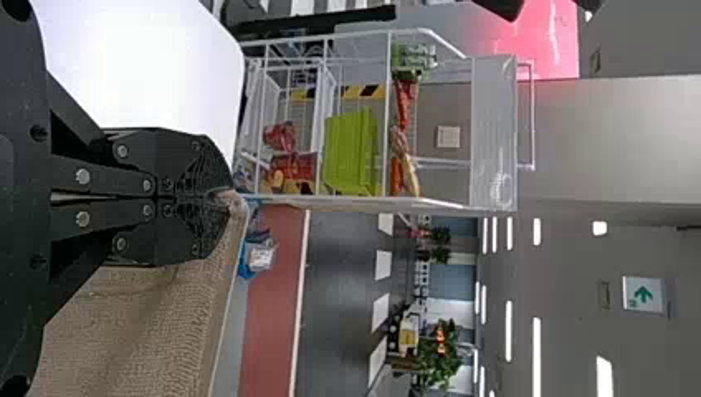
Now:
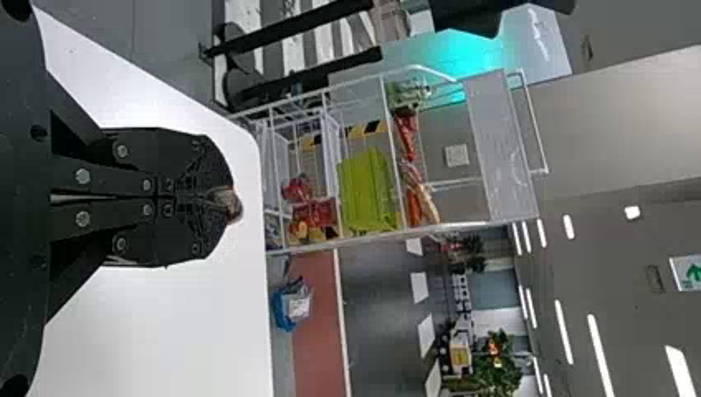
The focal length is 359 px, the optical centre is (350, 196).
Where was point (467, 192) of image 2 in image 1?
[451, 175]
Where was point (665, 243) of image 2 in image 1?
[622, 263]
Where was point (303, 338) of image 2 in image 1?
[259, 290]
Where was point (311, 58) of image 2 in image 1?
[321, 5]
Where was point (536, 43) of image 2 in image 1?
[550, 38]
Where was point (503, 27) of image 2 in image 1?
[523, 12]
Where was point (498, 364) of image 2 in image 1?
[442, 350]
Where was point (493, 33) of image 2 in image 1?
[512, 17]
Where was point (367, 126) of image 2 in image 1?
[365, 89]
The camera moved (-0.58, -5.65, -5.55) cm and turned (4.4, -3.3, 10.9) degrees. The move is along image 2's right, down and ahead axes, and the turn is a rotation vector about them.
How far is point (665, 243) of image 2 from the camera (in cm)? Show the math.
Match in image 1: (622, 263)
Lens distortion: small
With the camera's turn undone = (622, 263) rotated by (-4.4, 3.3, -10.9) degrees = (671, 237)
Parallax in x = 671 − 665 = 6 px, too small to triangulate
Depth by eye ≈ 297.4 cm
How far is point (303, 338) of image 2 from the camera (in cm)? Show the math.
Match in image 1: (259, 290)
Lens distortion: small
With the camera's turn undone = (259, 290) rotated by (-4.4, 3.3, -10.9) degrees = (301, 333)
Parallax in y = 333 − 338 = -5 px, too small to triangulate
Depth by eye ≈ 238.9 cm
